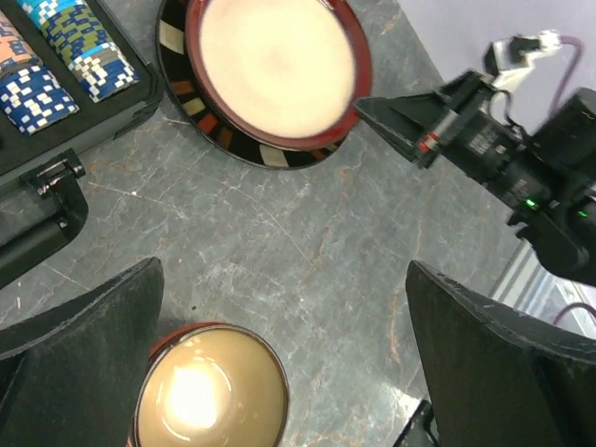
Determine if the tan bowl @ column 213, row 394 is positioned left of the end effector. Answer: yep
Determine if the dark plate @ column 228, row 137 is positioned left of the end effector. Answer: yep
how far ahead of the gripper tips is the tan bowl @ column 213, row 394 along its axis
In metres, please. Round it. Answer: 0.02
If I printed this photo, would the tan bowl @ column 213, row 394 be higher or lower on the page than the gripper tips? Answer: lower
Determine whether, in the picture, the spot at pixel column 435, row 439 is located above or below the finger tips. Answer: below
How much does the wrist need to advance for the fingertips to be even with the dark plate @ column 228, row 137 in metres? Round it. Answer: 0.22
